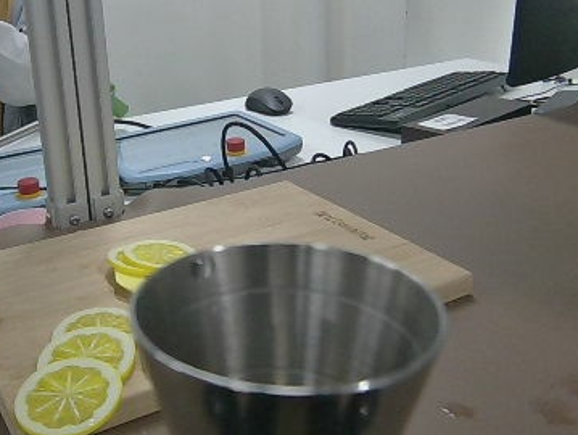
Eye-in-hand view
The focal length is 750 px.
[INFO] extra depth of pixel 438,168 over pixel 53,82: 7.8 inches.
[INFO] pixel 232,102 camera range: 58.6 inches.
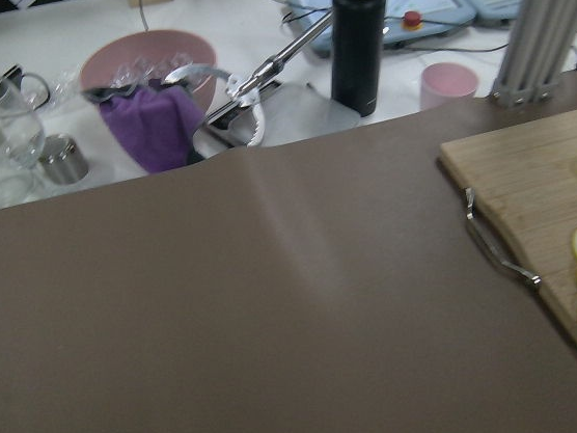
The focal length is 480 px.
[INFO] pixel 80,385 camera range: 14.4 inches.
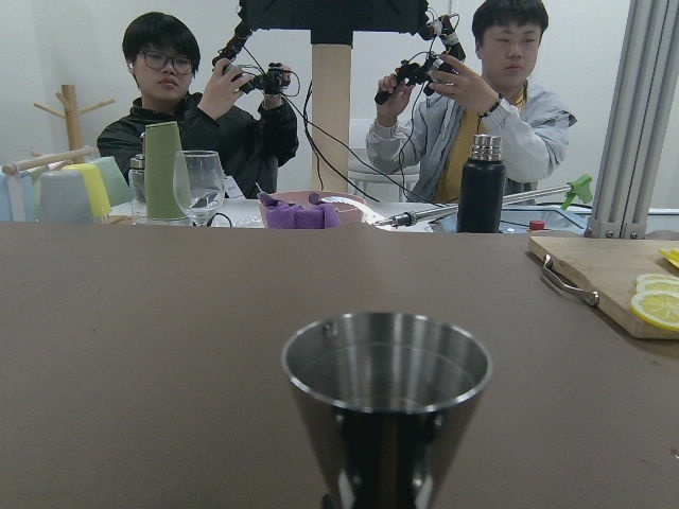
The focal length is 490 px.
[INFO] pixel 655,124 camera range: 23.8 inches.
